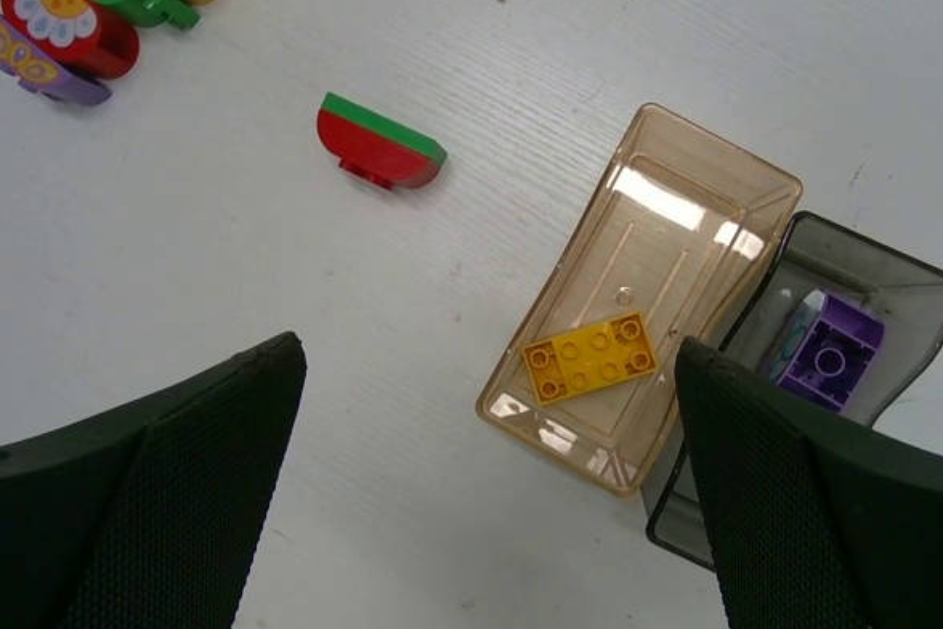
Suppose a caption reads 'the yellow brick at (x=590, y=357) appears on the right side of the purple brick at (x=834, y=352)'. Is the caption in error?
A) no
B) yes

B

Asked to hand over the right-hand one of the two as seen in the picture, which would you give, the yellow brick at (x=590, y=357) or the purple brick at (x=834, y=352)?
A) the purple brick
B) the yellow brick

A

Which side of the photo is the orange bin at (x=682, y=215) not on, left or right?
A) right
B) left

B

